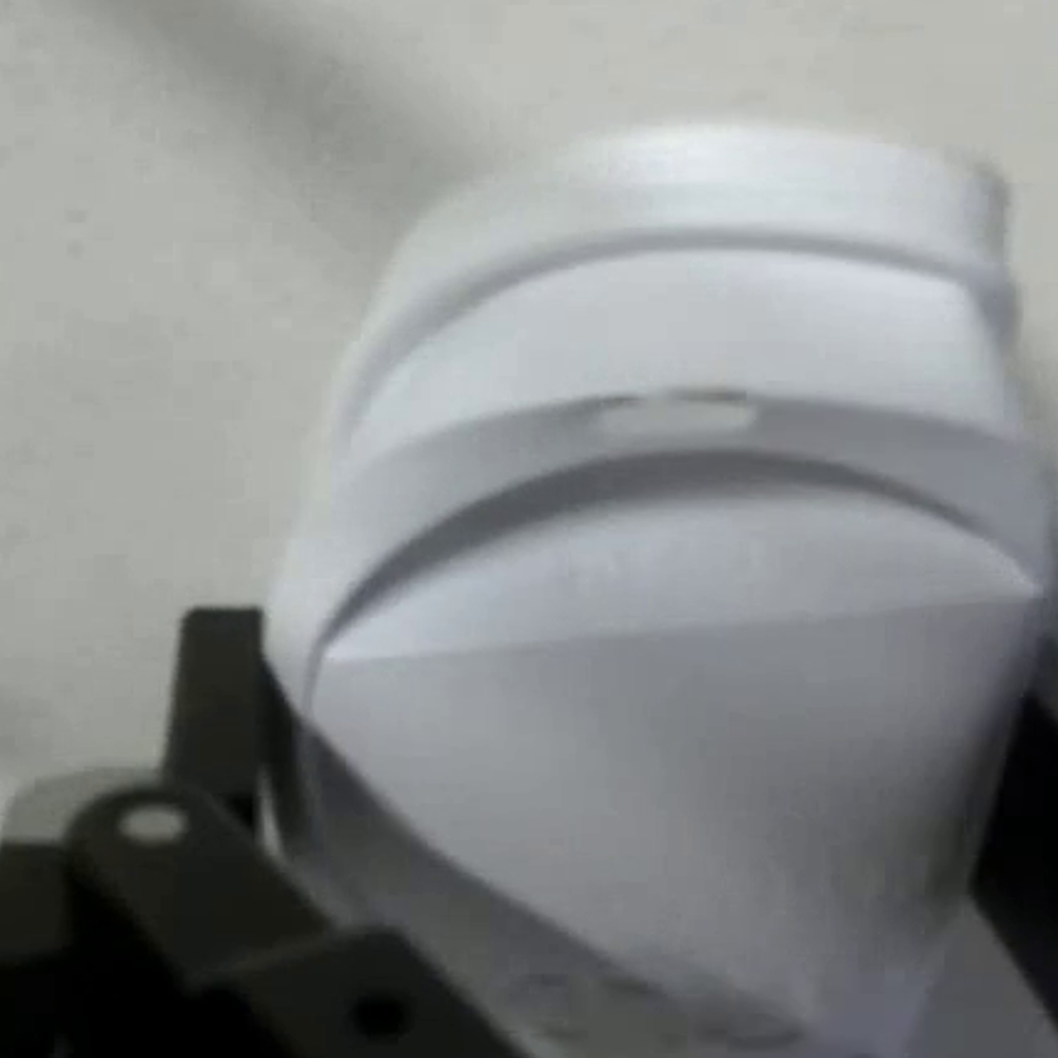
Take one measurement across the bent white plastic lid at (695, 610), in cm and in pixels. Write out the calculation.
Real size ≈ 5.7 cm
Opposite edges: (314, 496), (1015, 707)
Size in the image = √((1015 - 314)² + (707 - 496)²) = 732 px
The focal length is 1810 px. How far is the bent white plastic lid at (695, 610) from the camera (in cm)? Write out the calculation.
Depth = focal length × real size / size in the image = 1810 × 5.7 / 732 = 14.1 cm
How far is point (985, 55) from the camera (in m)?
0.147
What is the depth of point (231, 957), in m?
0.103
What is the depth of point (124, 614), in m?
0.169
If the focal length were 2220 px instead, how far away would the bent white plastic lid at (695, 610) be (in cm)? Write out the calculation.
Depth = focal length × real size / size in the image = 2220 × 5.7 / 732 = 17.3 cm
